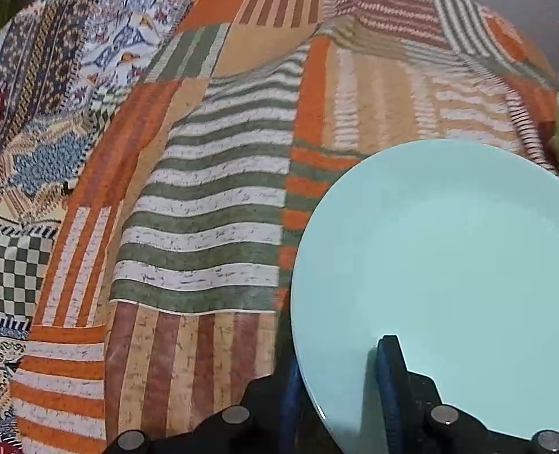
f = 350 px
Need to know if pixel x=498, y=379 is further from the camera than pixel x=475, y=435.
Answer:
Yes.
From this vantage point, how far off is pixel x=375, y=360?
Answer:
About 0.107 meters.
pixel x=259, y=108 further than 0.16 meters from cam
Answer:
Yes.
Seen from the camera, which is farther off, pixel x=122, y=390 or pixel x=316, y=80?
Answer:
Pixel x=316, y=80.
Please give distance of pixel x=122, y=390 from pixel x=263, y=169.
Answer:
About 0.145 meters.
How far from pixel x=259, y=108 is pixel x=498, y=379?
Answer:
About 0.222 meters.
